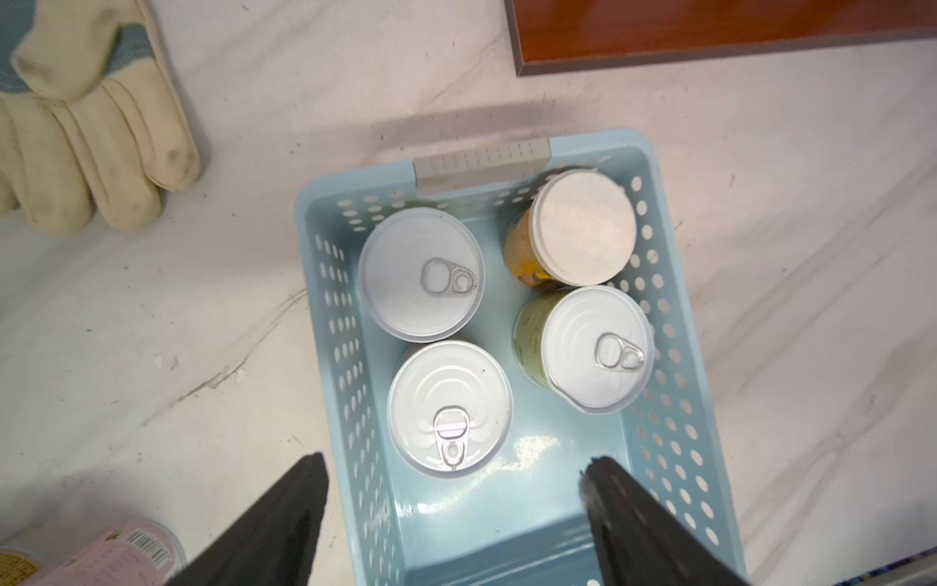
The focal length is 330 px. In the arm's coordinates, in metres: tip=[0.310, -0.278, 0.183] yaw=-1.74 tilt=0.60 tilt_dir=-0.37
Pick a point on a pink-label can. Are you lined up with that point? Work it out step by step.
Pink-label can: at (449, 406)
Spot straight below the gripper: (438, 400)
Gap right in the image ≈ 0.007 m
Gap up in the image ≈ -0.003 m
Image right, in the arm's axes = (cos(yaw), sin(yaw)) = (cos(-1.74), sin(-1.74)) = (-0.168, -0.986)
Image up, in the arm's axes = (-sin(yaw), cos(yaw)) = (0.986, -0.168)
Move = gap right · image right + gap up · image up = 0.007 · (-0.168, -0.986) + (-0.003) · (0.986, -0.168) = (-0.004, -0.006) m
New position = tip + move = (0.310, -0.278) + (-0.004, -0.006) = (0.306, -0.284) m
Distance to move = √((-0.004)² + (-0.006)²) = 0.007 m
Lined up (within 0.02 m)? 0.007 < 0.02, so yes
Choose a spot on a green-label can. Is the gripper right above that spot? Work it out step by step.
Green-label can: at (598, 347)
Spot straight below the gripper: (438, 400)
Gap right in the image ≈ 0.101 m
Gap up in the image ≈ 0.028 m
Image right, in the arm's axes = (cos(yaw), sin(yaw)) = (cos(-1.74), sin(-1.74)) = (-0.168, -0.986)
Image up, in the arm's axes = (-sin(yaw), cos(yaw)) = (0.986, -0.168)
Move = gap right · image right + gap up · image up = 0.101 · (-0.168, -0.986) + 0.028 · (0.986, -0.168) = (0.011, -0.104) m
New position = tip + move = (0.310, -0.278) + (0.011, -0.104) = (0.321, -0.382) m
Distance to move = √(0.011² + (-0.104)²) = 0.105 m
Lined up (within 0.02 m)? 0.105 ≥ 0.02, so no
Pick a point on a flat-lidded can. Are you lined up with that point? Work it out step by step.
Flat-lidded can: at (586, 226)
Spot straight below the gripper: (438, 400)
Gap right in the image ≈ 0.086 m
Gap up in the image ≈ 0.096 m
Image right, in the arm's axes = (cos(yaw), sin(yaw)) = (cos(-1.74), sin(-1.74)) = (-0.168, -0.986)
Image up, in the arm's axes = (-sin(yaw), cos(yaw)) = (0.986, -0.168)
Move = gap right · image right + gap up · image up = 0.086 · (-0.168, -0.986) + 0.096 · (0.986, -0.168) = (0.080, -0.101) m
New position = tip + move = (0.310, -0.278) + (0.080, -0.101) = (0.390, -0.379) m
Distance to move = √(0.080² + (-0.101)²) = 0.129 m
Lined up (within 0.02 m)? 0.129 ≥ 0.02, so no
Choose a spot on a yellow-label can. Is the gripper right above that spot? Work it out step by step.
Yellow-label can: at (421, 274)
Spot straight below the gripper: (438, 400)
Gap right in the image ≈ -0.011 m
Gap up in the image ≈ 0.070 m
Image right, in the arm's axes = (cos(yaw), sin(yaw)) = (cos(-1.74), sin(-1.74)) = (-0.168, -0.986)
Image up, in the arm's axes = (-sin(yaw), cos(yaw)) = (0.986, -0.168)
Move = gap right · image right + gap up · image up = -0.011 · (-0.168, -0.986) + 0.070 · (0.986, -0.168) = (0.071, -0.001) m
New position = tip + move = (0.310, -0.278) + (0.071, -0.001) = (0.381, -0.279) m
Distance to move = √(0.071² + (-0.001)²) = 0.071 m
Lined up (within 0.02 m)? 0.071 ≥ 0.02, so no
